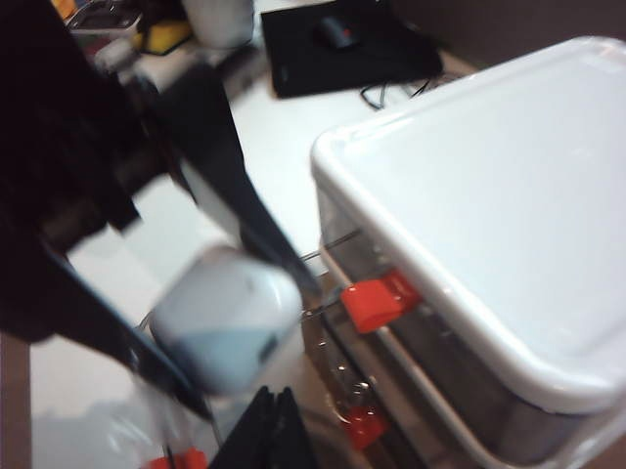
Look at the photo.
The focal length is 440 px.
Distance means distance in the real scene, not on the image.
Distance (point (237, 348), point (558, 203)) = 11 cm
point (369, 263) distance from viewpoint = 17 cm
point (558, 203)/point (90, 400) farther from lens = point (90, 400)
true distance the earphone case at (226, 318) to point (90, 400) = 32 cm
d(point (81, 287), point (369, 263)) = 10 cm
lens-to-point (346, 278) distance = 19 cm
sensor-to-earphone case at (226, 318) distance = 13 cm
